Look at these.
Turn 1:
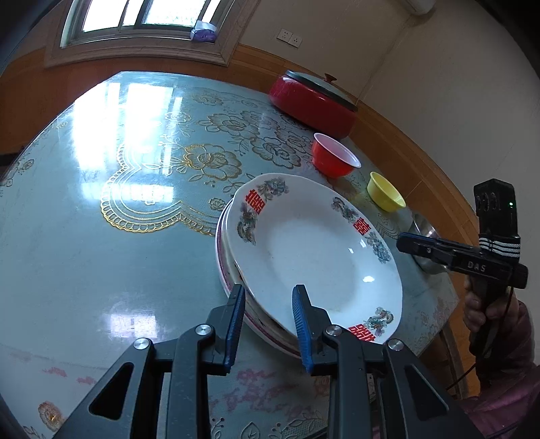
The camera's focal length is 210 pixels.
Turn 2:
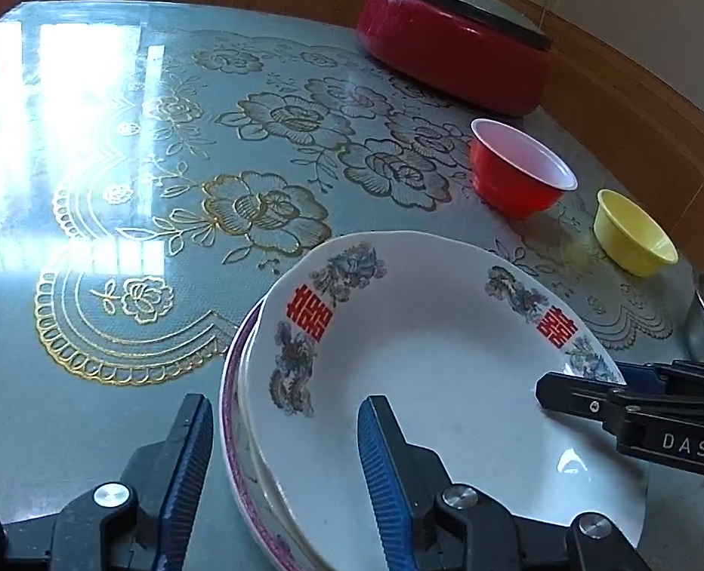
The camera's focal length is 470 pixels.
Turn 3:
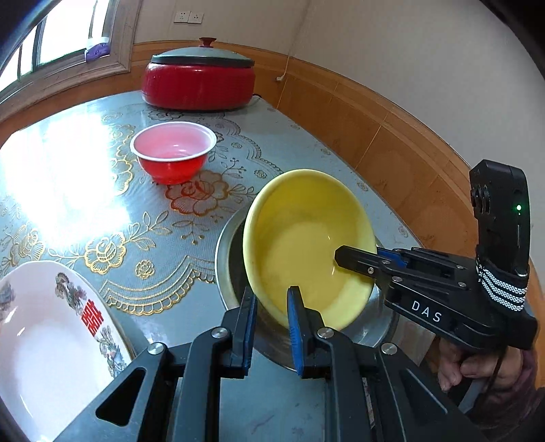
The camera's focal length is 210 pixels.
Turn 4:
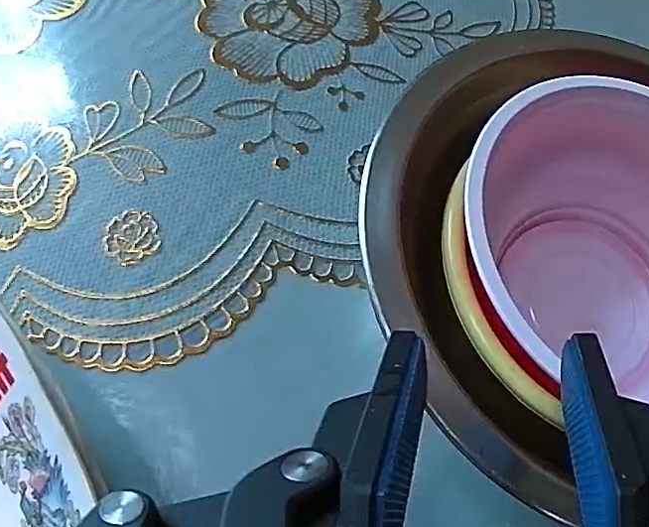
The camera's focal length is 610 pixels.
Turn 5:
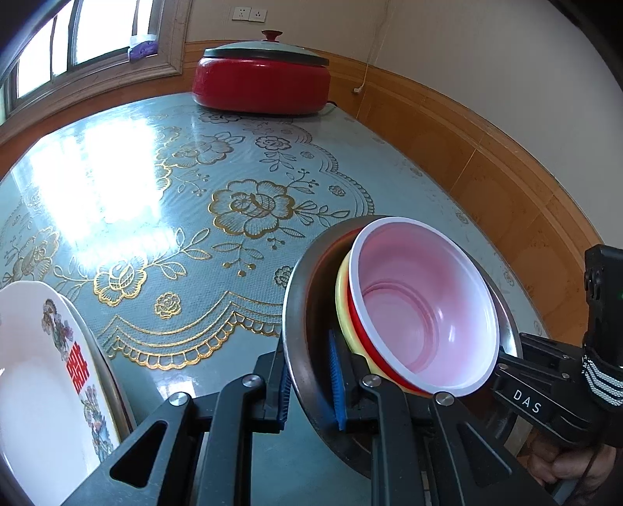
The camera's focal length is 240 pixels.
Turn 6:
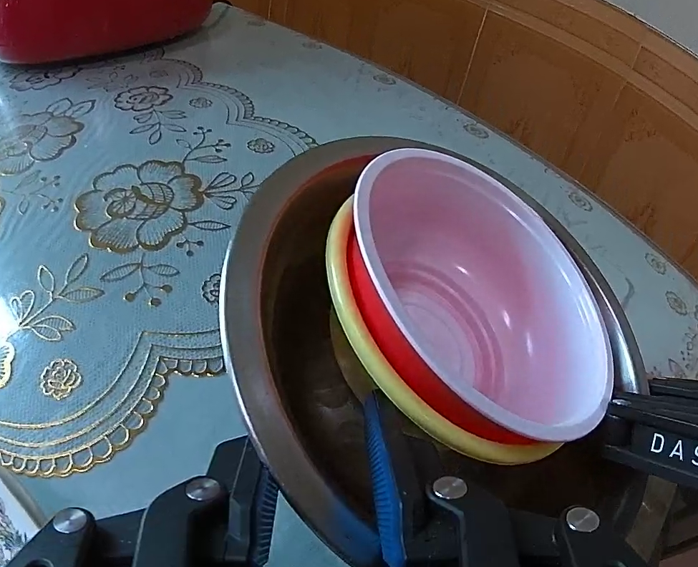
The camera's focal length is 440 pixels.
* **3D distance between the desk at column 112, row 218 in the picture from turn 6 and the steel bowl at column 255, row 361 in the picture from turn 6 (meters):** 0.197
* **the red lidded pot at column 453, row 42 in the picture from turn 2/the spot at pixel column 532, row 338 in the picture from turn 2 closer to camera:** spot at pixel column 532, row 338 in the picture from turn 2
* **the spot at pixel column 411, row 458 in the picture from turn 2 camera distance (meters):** 0.096
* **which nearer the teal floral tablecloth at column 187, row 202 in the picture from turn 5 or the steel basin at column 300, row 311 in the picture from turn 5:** steel basin
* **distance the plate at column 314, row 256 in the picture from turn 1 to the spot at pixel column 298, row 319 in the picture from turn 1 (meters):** 0.121
